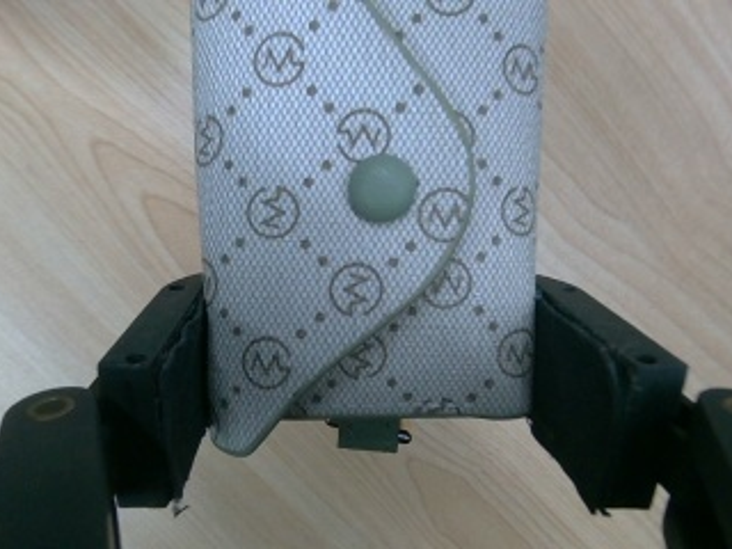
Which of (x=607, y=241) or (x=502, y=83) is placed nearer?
(x=502, y=83)

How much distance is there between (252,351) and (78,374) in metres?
0.141

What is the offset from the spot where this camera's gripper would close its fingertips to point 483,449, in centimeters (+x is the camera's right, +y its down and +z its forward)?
(4.8, 6.4, 9.2)

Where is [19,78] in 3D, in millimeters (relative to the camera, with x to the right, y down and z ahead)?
(-132, -75, 178)

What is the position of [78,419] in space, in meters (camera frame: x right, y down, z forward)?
(-0.037, 0.019, 0.061)

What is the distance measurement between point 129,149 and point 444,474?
0.586 feet

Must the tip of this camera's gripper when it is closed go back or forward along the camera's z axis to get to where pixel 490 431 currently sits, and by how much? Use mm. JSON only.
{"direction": "forward", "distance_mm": 92}

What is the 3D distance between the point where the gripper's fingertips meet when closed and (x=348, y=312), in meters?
0.033

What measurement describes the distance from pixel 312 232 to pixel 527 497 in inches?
6.97

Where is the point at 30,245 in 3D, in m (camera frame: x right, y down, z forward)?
(-0.129, -0.011, 0.180)

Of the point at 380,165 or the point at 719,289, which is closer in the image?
the point at 380,165

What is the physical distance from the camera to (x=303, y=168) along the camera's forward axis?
0.251 feet

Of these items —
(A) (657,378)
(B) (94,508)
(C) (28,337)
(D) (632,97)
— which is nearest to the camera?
(B) (94,508)

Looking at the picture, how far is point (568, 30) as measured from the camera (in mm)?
204

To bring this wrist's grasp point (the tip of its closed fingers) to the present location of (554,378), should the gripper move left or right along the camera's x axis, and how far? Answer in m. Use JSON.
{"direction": "right", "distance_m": 0.031}

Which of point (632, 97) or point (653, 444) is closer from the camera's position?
point (653, 444)

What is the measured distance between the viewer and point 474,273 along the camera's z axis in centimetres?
8.2

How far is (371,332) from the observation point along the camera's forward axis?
0.081 metres

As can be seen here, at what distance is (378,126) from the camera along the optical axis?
0.251 feet

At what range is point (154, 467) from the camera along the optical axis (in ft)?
0.224

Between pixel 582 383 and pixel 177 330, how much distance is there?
62 millimetres

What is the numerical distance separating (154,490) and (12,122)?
0.576 ft

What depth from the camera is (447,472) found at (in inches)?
7.98

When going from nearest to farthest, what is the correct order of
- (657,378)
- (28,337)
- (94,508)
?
1. (94,508)
2. (657,378)
3. (28,337)

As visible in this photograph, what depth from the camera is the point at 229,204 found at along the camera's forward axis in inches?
3.07

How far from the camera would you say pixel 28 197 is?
0.180 metres
